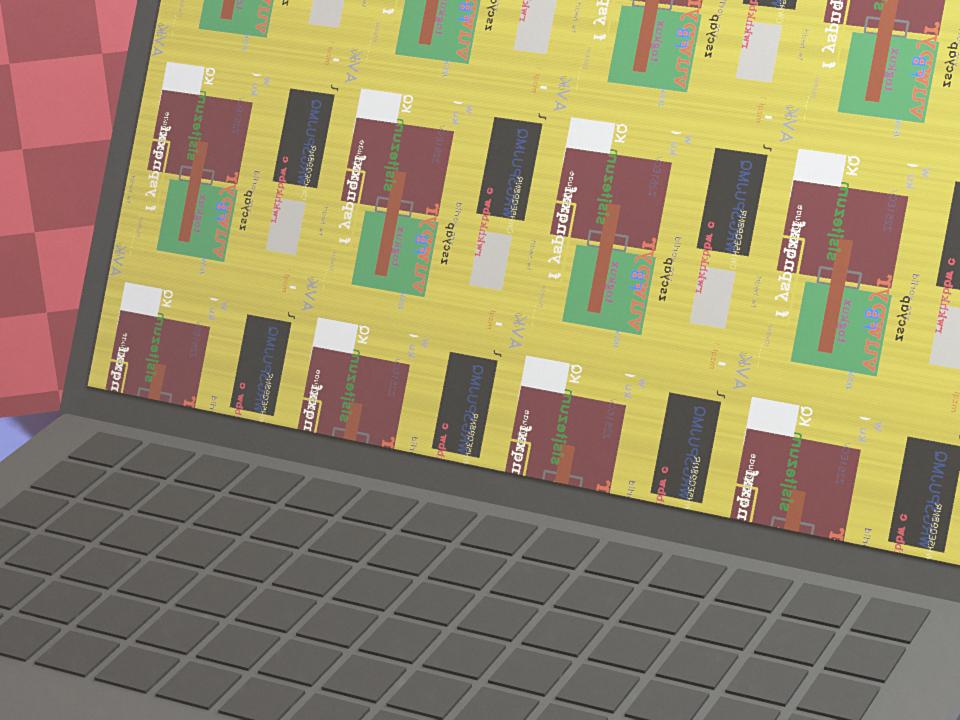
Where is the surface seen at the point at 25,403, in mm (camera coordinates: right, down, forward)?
(-187, 18, 1075)

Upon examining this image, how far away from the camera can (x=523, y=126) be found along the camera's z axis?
74.9 cm

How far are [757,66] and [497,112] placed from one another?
7.9 cm

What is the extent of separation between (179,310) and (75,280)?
272mm

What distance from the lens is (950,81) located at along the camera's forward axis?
2.284 ft

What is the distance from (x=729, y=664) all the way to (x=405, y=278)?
0.16 meters

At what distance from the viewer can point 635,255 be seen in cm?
73.0

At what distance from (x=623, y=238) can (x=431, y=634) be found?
128mm

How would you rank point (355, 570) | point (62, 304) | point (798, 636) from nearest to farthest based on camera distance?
1. point (798, 636)
2. point (355, 570)
3. point (62, 304)

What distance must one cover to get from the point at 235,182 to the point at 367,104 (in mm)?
49

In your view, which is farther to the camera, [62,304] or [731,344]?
[62,304]

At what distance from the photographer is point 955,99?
69.5cm

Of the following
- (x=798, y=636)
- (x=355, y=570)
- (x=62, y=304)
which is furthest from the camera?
(x=62, y=304)

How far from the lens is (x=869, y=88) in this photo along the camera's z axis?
0.71 m

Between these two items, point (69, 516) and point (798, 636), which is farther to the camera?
point (69, 516)

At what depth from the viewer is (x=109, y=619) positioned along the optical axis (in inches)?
27.51

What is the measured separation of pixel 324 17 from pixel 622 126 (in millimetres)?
104

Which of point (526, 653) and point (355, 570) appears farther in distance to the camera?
point (355, 570)

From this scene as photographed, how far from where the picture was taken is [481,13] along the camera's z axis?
758mm

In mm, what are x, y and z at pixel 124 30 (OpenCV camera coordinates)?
(-138, -127, 1011)

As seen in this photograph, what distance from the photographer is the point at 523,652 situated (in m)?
0.67

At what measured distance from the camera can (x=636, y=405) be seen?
0.73m

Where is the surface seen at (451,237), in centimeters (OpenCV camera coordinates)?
(-0.8, -3.5, 75.6)
